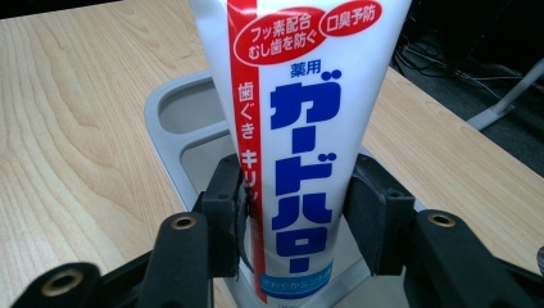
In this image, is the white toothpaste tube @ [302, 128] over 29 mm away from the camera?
yes
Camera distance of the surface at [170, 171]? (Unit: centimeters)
10.4 cm
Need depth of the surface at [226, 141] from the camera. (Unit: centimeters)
11.9 cm
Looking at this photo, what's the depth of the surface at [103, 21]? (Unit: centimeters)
35.5 cm
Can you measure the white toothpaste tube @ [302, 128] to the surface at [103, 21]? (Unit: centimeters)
39.8 cm
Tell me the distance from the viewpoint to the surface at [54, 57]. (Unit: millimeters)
303 mm
